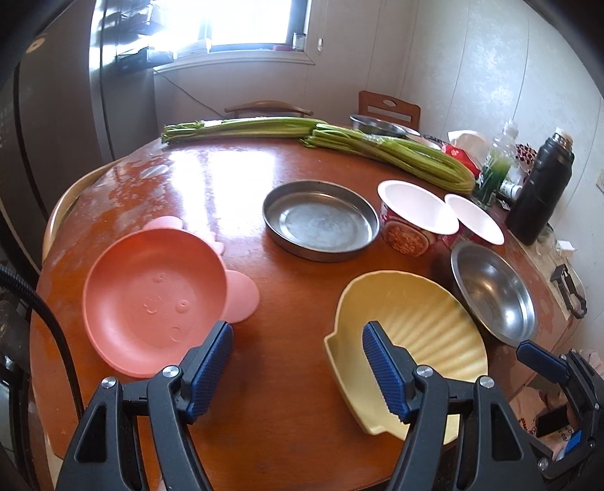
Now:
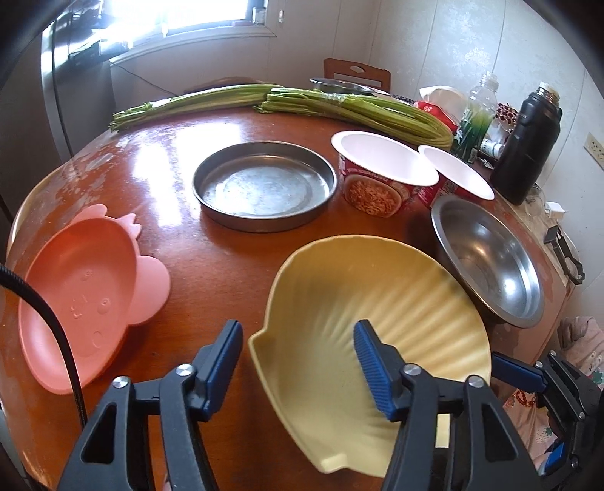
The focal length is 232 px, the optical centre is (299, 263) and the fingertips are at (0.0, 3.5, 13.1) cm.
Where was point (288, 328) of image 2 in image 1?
[347, 334]
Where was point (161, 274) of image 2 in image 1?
[250, 287]
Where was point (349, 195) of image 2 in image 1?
[387, 236]
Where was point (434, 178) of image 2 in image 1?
[455, 227]
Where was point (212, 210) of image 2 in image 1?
[281, 238]
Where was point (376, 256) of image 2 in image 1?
[408, 287]
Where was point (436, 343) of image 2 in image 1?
[448, 355]
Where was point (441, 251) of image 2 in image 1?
[455, 286]
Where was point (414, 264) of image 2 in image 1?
[434, 294]
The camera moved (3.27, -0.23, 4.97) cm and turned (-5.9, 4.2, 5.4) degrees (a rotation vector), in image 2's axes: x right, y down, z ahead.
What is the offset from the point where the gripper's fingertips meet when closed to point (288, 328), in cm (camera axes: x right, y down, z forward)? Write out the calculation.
Match in image 1: (347, 334)
Lens distortion: small
With the camera's turn undone = (347, 334) rotated by (5.9, -4.2, -5.4) degrees = (334, 304)
Shift in x = 334 - 288 = 46 px
Pixels from centre = 334 - 299 = 35 px
Depth = (focal length · move right - pixels from centre · move ahead) / shift = (232 · 3.27 - 35 · 4.97) / 46 = (758.64 - 173.95) / 46 = 584.69 / 46 = 12.7 cm
Right of the camera = (x - centre x) · depth / focal length = (288 - 299) · 12.7 / 232 = -0.6 cm
Down from the camera = (y - centre y) · depth / focal length = (328 - 263) · 12.7 / 232 = 3.6 cm
Offset = (right, down, depth) - fingertips = (-0.6, 3.6, 12.7) - (0.0, 3.5, 13.1) = (-0.6, 0.1, -0.4) cm
Is that point where the fingertips would close? yes
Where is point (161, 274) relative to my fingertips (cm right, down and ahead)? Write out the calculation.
Match in image 1: (250, 287)
Lens distortion: too large to triangulate
Depth by eye ≈ 11.8 cm
Right of the camera ≈ -8.1 cm
Down from the camera ≈ 0.6 cm
Offset = (right, down, depth) - fingertips = (-8.1, 0.6, 11.8) - (0.0, 3.5, 13.1) = (-8.1, -2.9, -1.3) cm
Is that point where the fingertips would close? no
